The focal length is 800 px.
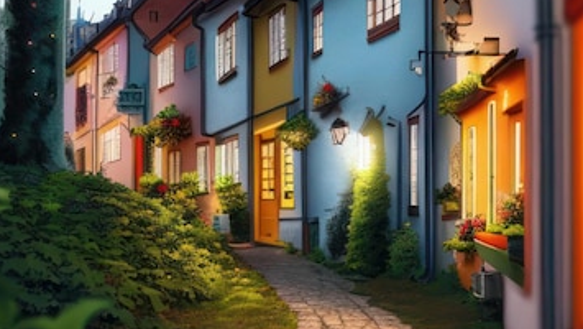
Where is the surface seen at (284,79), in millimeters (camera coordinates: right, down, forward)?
(-126, -1702, 16085)

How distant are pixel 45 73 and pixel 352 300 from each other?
4727 mm

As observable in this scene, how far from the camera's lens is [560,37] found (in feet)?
12.5

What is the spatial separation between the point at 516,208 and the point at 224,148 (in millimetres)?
13633

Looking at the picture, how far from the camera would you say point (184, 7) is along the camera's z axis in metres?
25.4

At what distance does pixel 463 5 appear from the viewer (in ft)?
28.8

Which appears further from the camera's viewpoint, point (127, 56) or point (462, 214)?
point (127, 56)

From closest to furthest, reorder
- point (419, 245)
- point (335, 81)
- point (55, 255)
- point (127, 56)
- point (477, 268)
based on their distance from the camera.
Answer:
point (55, 255) < point (477, 268) < point (419, 245) < point (335, 81) < point (127, 56)

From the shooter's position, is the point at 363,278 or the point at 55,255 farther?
the point at 363,278

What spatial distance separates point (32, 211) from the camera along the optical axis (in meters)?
6.99

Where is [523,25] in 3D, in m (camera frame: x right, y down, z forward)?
(2.00, -1.20, 6.69)

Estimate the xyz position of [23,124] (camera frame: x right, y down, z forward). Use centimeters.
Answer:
(-324, -50, 1012)

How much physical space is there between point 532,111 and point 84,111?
1158 inches

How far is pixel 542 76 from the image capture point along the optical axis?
2.83m

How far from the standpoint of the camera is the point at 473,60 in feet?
29.3

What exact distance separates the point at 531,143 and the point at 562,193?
1.08 metres

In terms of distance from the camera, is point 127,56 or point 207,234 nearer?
point 207,234

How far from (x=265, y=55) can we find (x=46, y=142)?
766cm

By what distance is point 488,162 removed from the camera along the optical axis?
25.3 ft

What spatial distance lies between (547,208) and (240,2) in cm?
1590

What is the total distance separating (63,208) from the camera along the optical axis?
7.88 meters

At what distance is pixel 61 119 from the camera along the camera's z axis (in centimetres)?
1040

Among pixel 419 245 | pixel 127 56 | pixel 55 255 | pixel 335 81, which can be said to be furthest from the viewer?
pixel 127 56
